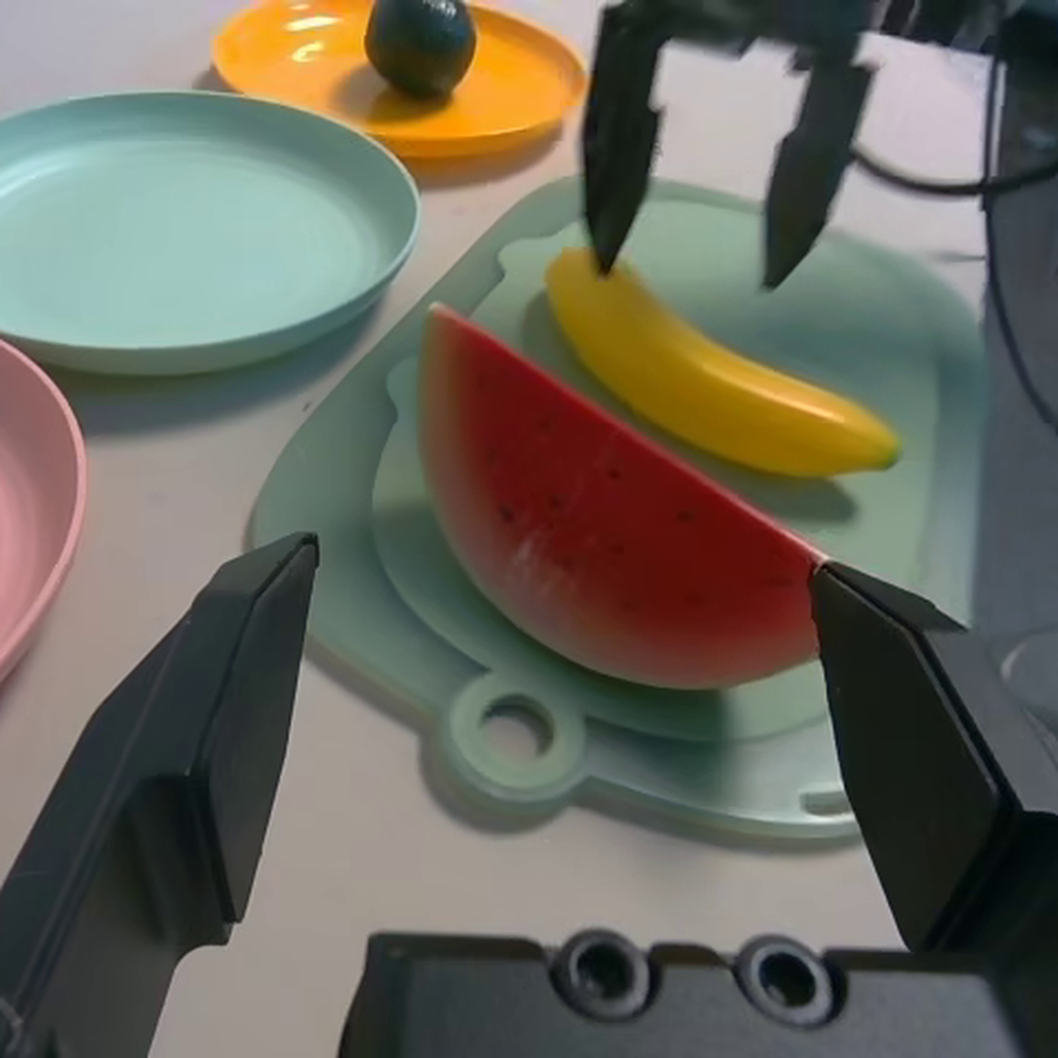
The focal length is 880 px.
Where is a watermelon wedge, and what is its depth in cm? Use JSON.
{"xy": [607, 549], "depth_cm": 21.1}
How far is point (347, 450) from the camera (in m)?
0.29
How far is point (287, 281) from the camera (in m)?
0.35
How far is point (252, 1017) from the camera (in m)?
0.17
